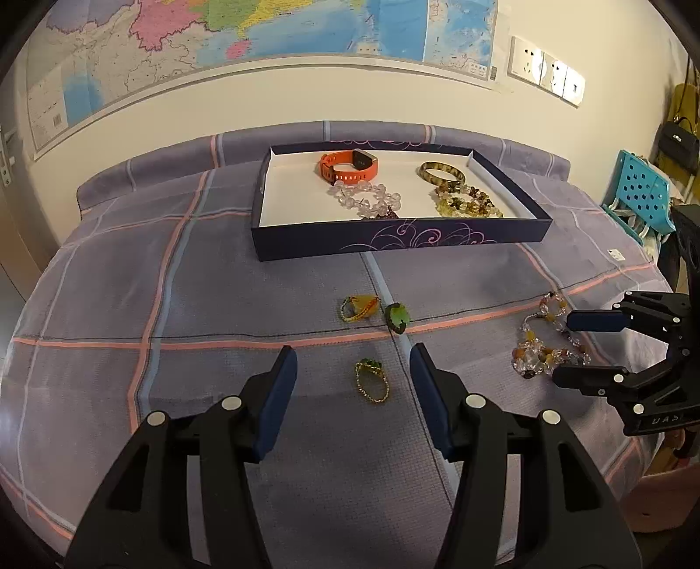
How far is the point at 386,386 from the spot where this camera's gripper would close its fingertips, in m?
0.03

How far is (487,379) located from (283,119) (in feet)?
1.34

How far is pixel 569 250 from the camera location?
9.53 inches

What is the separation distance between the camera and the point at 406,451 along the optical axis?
0.375 ft

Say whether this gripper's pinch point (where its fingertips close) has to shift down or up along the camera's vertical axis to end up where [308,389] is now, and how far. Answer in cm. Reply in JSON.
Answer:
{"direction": "down", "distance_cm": 2.3}

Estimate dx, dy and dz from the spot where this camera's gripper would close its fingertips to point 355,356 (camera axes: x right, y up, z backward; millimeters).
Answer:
(2, -8, -21)

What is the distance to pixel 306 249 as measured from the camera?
0.660 ft

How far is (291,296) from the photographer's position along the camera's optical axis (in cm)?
17.9

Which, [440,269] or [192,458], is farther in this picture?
[440,269]

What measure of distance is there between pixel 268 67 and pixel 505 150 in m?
0.44

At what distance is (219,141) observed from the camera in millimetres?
323

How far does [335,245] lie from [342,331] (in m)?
0.07

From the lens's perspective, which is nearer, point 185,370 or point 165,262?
point 185,370

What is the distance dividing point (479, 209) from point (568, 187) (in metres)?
0.34

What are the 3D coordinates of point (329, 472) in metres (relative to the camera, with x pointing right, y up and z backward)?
(-0.011, -0.090, -0.105)

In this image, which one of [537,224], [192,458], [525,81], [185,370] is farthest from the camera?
[525,81]

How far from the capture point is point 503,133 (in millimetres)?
411

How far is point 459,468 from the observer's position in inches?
4.16

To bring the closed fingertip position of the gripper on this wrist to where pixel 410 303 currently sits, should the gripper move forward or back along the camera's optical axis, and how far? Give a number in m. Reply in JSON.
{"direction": "forward", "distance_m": 0.050}

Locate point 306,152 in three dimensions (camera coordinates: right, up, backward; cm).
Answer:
(-5.9, 16.6, -31.3)

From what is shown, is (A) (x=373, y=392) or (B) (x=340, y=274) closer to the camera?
(A) (x=373, y=392)

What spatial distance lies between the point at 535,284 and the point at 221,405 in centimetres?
24.6

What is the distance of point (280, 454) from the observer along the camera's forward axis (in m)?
0.11

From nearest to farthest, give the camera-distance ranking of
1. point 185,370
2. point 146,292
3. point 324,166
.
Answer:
point 185,370 → point 146,292 → point 324,166

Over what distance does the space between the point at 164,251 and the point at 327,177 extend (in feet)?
0.62

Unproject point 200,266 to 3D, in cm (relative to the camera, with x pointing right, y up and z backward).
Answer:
(-12.2, 1.3, -19.2)

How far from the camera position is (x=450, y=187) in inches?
11.43
